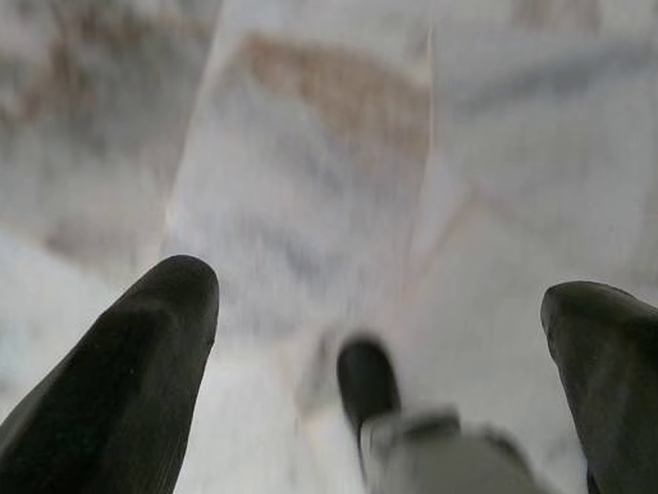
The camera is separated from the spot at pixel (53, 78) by 68.8 centimetres.
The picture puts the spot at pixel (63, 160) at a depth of 67.4 centimetres.
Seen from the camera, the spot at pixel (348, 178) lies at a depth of 67.1 centimetres.
